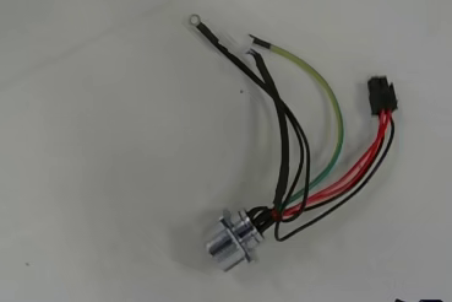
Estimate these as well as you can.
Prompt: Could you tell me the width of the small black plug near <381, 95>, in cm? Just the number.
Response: 1.9

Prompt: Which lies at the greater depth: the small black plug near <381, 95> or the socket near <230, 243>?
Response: small black plug

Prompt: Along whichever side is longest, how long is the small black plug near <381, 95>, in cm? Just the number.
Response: 2.6

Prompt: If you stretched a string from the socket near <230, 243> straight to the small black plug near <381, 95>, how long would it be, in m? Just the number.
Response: 0.150

